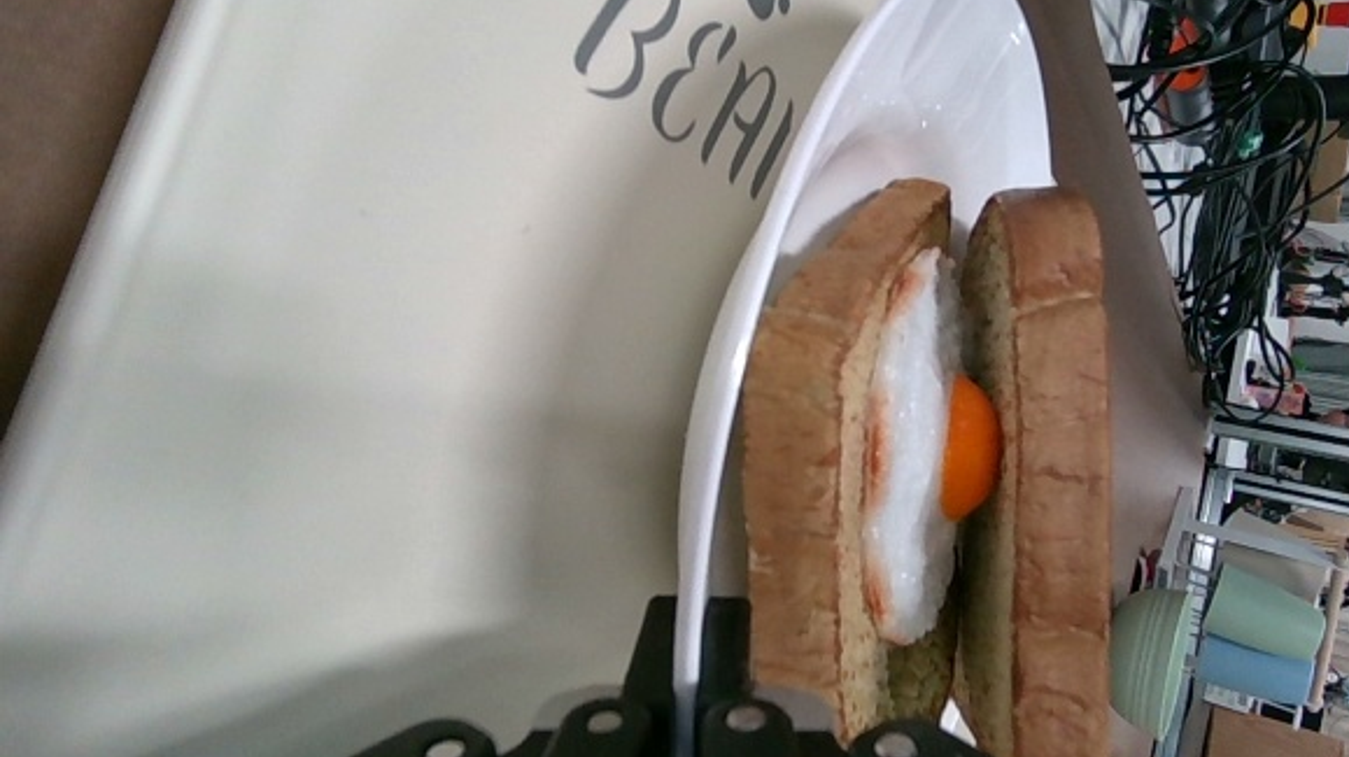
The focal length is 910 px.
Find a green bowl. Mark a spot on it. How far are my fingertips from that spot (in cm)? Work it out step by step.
Where the fingertips would meet: at (696, 649), depth: about 16.4 cm
Green bowl: at (1152, 618), depth: about 70.4 cm
Forward = object depth - fingertip depth = 70.4 - 16.4 = 54.0 cm
Right of the fingertips: about 32.3 cm
Down from the fingertips: about 18.1 cm
Total distance = sqrt(forward^2 + right^2 + down^2) = sqrt(54.0^2 + 32.3^2 + 18.1^2) = 65.5 cm
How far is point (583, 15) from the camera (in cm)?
15.7
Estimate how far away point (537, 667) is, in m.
0.17
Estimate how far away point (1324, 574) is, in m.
0.95
